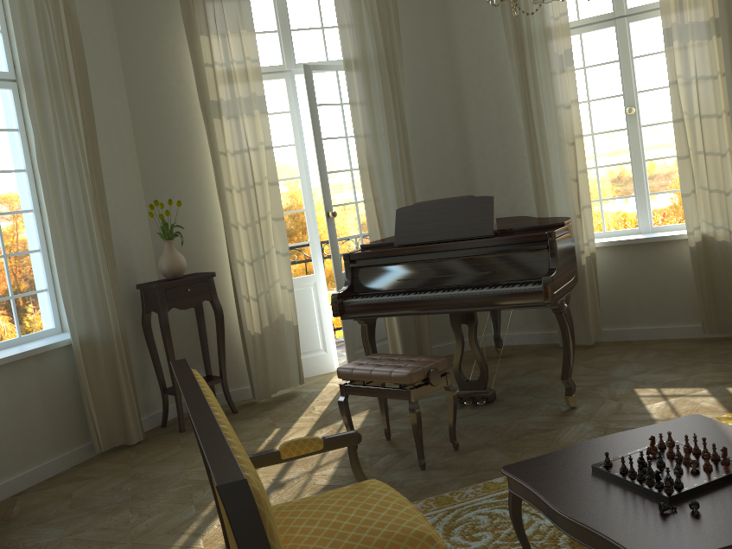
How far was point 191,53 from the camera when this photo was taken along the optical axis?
5944 mm

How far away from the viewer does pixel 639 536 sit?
215 cm

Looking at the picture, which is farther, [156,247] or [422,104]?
[422,104]

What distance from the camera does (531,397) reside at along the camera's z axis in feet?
17.3

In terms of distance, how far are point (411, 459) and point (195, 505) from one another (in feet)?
4.02

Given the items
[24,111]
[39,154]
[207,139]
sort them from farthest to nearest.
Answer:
[207,139] → [24,111] → [39,154]

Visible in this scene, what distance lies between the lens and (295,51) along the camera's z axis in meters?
6.70

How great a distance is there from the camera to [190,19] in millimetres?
5948

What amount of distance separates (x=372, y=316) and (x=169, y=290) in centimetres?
160

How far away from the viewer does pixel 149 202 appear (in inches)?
240

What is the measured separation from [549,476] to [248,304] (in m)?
3.88

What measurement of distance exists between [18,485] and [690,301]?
5123 millimetres

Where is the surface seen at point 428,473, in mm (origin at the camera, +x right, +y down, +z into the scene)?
(339, 1080, 4190)

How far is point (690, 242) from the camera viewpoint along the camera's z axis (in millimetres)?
5944

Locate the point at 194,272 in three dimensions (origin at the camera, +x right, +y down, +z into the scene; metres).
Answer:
(-1.39, -0.02, 6.24)

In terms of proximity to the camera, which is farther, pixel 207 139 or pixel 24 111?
pixel 207 139

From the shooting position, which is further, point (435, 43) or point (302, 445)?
point (435, 43)

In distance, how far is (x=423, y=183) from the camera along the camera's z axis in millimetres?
6785

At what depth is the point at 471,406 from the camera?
17.3 feet

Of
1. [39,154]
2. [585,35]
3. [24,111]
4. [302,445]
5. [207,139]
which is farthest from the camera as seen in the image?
[585,35]

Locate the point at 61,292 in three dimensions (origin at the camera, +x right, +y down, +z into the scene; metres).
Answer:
(-2.02, 0.12, 5.12)

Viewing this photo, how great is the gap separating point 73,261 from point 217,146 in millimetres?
1491

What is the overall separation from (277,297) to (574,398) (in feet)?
8.57
